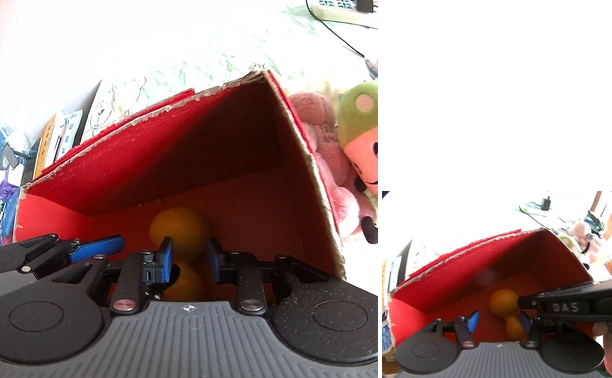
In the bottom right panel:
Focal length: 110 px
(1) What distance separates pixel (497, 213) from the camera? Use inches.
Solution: Roughly 17.5 inches.
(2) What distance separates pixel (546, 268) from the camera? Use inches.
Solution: Roughly 8.6 inches.
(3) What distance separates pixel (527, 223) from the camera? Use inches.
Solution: Roughly 15.9 inches.
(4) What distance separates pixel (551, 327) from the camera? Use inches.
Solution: Roughly 3.4 inches.
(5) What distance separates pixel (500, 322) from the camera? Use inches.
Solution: Roughly 8.4 inches.
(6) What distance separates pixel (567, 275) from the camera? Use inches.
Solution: Roughly 6.8 inches.
